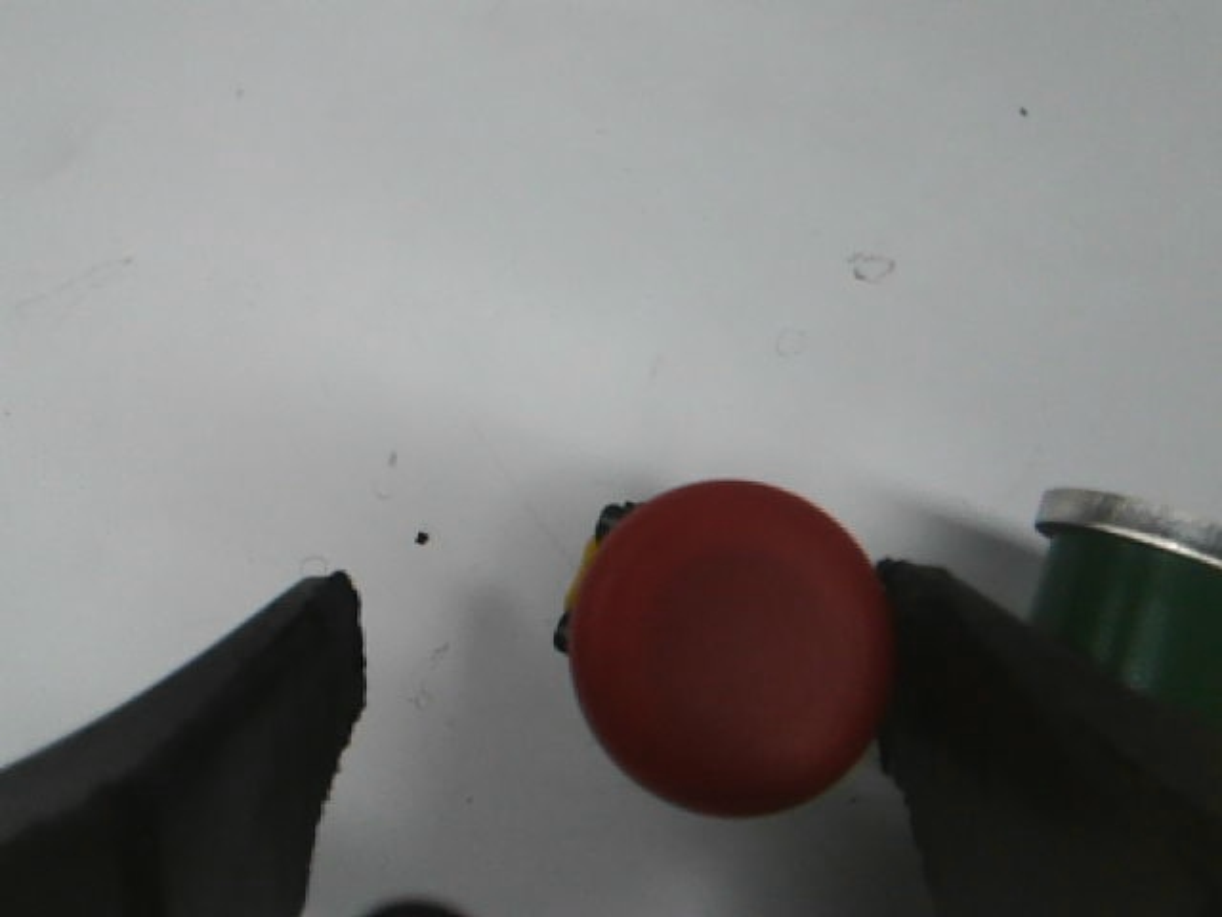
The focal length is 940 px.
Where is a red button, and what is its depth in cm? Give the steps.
Location: (732, 631)
Endpoints: (730, 482), (730, 814)
Span in pixels = 814 - 482 = 332 px
Actual span ~ 3.8 cm
Distance from the camera = focal length * actual span / span in pixels = 940 * 3.8 / 332 = 10.8 cm
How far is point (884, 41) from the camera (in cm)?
20.4
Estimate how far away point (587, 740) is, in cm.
18.1
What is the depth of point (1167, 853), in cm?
6.1
